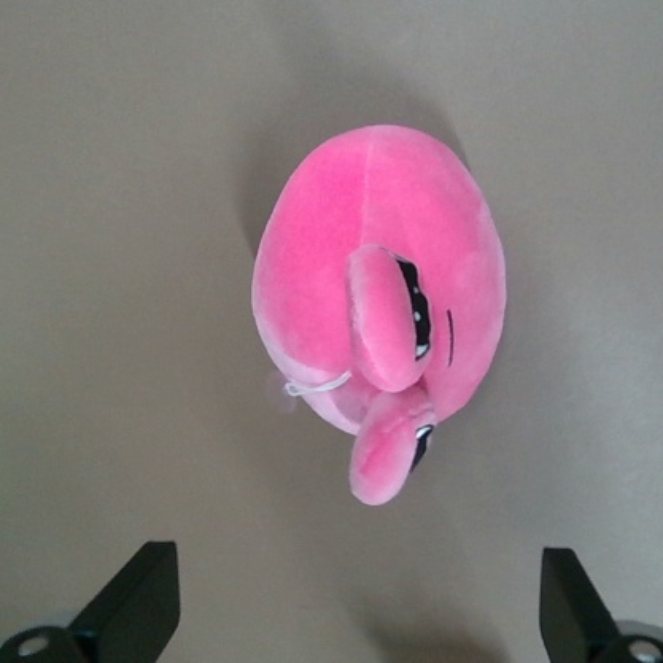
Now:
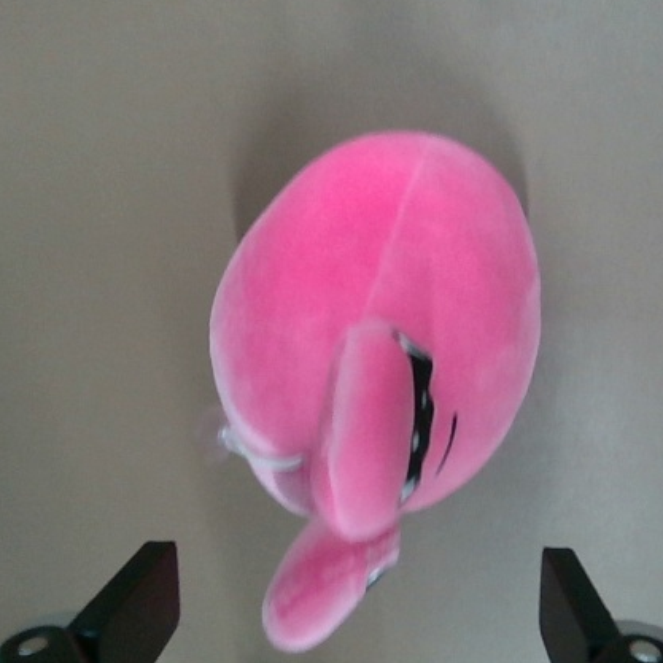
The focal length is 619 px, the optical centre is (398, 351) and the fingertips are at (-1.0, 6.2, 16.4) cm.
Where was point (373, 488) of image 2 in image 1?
[394, 342]
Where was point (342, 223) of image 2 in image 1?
[327, 201]
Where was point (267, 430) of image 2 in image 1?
[317, 362]
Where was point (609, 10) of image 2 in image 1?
out of view
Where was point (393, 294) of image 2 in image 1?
[377, 235]
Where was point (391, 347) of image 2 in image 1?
[382, 254]
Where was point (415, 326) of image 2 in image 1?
[397, 248]
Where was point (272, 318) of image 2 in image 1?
[298, 281]
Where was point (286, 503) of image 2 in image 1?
[346, 424]
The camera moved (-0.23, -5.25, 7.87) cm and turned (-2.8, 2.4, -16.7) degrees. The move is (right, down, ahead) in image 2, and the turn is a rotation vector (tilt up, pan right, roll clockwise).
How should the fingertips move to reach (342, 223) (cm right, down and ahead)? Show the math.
Same point in image 1: (327, 201)
Lens distortion: small
With the camera's turn undone = (327, 201) rotated by (2.8, -2.4, 16.7) degrees = (351, 150)
Shift in y = 150 - 223 = -73 px
Pixels from centre = 150 - 351 = -201 px
Depth = (focal length × move down - pixels from centre × move ahead) / shift = (619 × (-5.25) - (-201) × 7.87) / (-73) = (-3249.75 - (-1581.87)) / (-73) = -1667.88 / (-73) = 22.8 cm
Right of the camera = (x - centre x) × depth / focal length = (342 - 398) × 22.8 / 619 = -2.1 cm
Down from the camera = (y - centre y) × depth / focal length = (223 - 351) × 22.8 / 619 = -4.7 cm
From the fingertips = (right, down, depth) - fingertips = (-2.1, -4.7, 22.8) - (-1.0, 6.2, 16.4) = (-1.1, -10.9, 6.4) cm
Between the fingers? no
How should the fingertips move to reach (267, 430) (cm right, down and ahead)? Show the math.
Same point in image 1: (317, 362)
Lens distortion: small
With the camera's turn undone = (317, 362) rotated by (2.8, -2.4, 16.7) degrees = (295, 304)
Shift in y = 304 - 430 = -126 px
Pixels from centre = 304 - 351 = -47 px
Depth = (focal length × move down - pixels from centre × move ahead) / shift = (619 × (-5.25) - (-47) × 7.87) / (-126) = (-3249.75 - (-369.89)) / (-126) = -2879.86 / (-126) = 22.9 cm
Right of the camera = (x - centre x) × depth / focal length = (267 - 398) × 22.9 / 619 = -4.8 cm
Down from the camera = (y - centre y) × depth / focal length = (430 - 351) × 22.9 / 619 = 2.9 cm
From the fingertips = (right, down, depth) - fingertips = (-4.8, 2.9, 22.9) - (-1.0, 6.2, 16.4) = (-3.8, -3.3, 6.5) cm
Between the fingers? no
